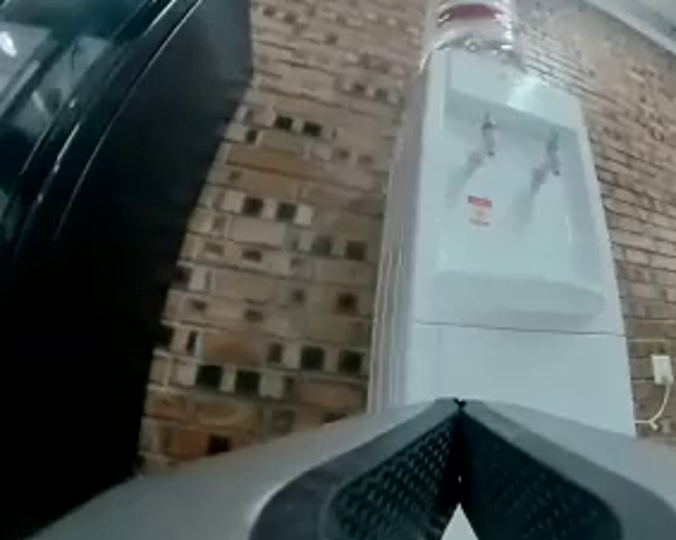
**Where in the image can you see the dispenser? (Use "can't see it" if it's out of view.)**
(502, 249)

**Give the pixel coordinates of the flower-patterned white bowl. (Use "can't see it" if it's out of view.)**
can't see it

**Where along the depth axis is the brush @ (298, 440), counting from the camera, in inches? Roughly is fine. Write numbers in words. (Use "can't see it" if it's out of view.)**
can't see it

